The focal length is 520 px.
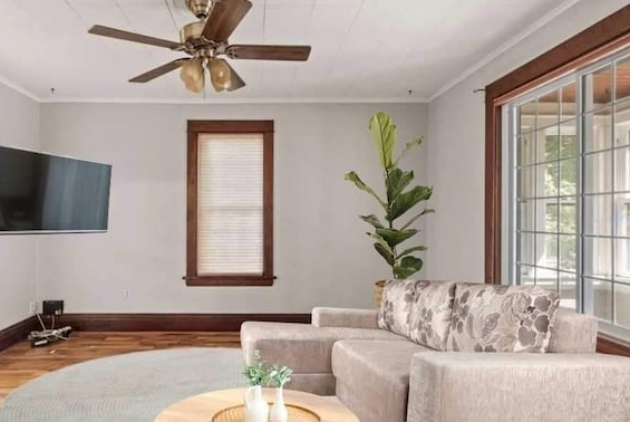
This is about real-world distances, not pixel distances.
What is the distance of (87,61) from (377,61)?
2.40m

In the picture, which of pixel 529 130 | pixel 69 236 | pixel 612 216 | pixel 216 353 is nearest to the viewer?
pixel 612 216

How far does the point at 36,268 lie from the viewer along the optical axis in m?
5.49

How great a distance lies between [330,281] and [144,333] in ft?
6.82

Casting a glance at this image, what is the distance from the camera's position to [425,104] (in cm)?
582

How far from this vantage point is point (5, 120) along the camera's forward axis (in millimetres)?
4821

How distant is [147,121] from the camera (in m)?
5.67

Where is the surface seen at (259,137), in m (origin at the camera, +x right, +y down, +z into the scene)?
(-0.61, -0.80, 5.73)

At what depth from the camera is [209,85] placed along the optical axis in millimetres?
5019

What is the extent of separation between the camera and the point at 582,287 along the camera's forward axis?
3124mm

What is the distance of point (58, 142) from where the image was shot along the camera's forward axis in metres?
5.60

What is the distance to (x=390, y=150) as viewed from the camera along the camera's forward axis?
14.8ft

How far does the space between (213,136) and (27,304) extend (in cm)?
260

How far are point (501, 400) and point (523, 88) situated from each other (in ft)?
7.87

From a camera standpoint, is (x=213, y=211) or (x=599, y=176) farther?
(x=213, y=211)

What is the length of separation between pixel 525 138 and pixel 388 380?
2310 mm

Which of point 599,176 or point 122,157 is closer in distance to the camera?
point 599,176

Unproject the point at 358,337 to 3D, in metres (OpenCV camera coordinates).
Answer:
(0.28, 0.82, 3.40)

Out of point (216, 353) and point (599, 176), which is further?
point (216, 353)

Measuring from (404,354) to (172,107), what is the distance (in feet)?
13.0

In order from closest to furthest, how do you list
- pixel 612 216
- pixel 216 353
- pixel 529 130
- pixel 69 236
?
pixel 612 216 < pixel 529 130 < pixel 216 353 < pixel 69 236

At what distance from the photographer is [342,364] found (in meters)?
3.03

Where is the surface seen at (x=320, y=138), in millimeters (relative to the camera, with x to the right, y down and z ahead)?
(59, -790, 5761)
